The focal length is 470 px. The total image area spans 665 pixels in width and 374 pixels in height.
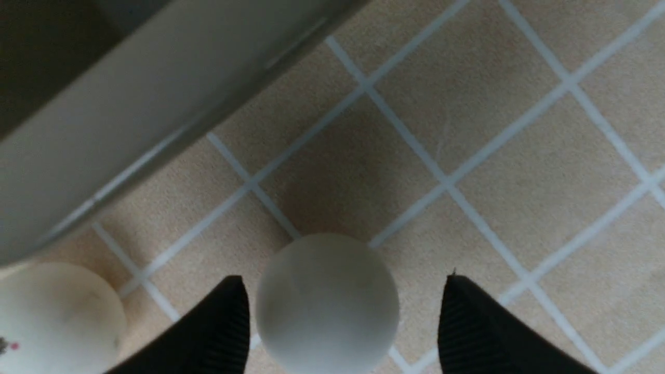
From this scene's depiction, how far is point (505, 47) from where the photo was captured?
14.4 cm

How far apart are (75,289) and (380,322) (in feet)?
0.28

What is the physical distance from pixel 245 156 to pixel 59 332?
0.07 meters

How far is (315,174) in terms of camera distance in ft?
0.49

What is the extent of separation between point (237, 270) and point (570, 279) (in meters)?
0.11

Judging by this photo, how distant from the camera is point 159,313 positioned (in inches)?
6.08

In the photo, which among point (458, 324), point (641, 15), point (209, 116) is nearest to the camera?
point (209, 116)

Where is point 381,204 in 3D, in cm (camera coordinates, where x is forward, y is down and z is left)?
(14.9, 0.4, -1.5)

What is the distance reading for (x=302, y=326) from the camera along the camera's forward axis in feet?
0.38

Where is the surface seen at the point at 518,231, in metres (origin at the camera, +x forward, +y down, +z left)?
(0.148, 0.012, -0.058)

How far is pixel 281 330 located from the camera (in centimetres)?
11.9

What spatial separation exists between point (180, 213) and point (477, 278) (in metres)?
0.10

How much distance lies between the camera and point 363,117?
0.15m

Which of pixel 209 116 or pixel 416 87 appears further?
pixel 416 87

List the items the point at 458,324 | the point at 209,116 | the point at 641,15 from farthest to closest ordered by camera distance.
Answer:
the point at 641,15 → the point at 458,324 → the point at 209,116

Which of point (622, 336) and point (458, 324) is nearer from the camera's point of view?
point (458, 324)

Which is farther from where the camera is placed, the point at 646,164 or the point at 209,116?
the point at 646,164

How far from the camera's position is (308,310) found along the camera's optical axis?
4.53 inches

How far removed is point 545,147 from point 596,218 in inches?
1.08

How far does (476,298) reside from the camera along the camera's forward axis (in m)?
0.10

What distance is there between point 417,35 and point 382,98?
0.02 metres

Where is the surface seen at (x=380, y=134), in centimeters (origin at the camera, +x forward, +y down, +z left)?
(14.7, -1.8, -1.4)

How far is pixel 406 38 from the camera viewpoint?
0.14 meters
